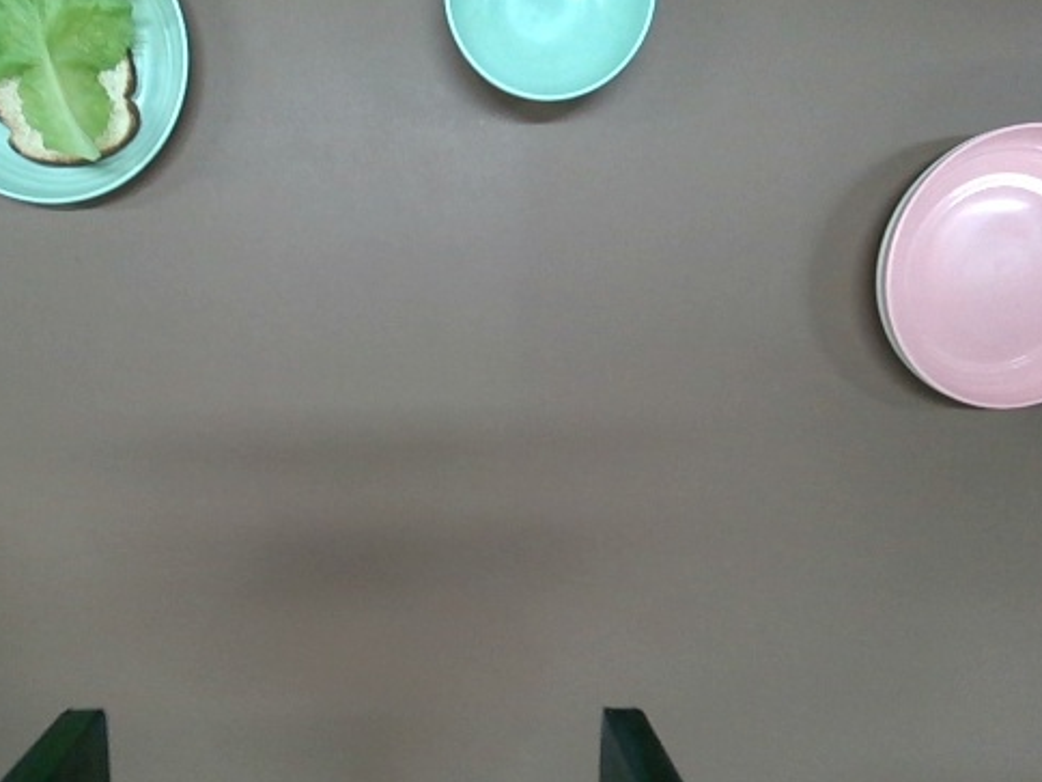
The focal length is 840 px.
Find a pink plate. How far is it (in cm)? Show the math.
Location: (984, 274)
Edge pixels: (984, 134), (984, 406)
Size in pixels = 406 - 134 = 272 px
True size ≈ 19.0 cm
Distance from the camera = focal length * true size / size in pixels = 840 * 19.0 / 272 = 58.7 cm
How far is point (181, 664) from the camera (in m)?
0.667
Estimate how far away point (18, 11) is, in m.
0.551
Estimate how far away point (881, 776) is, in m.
0.682
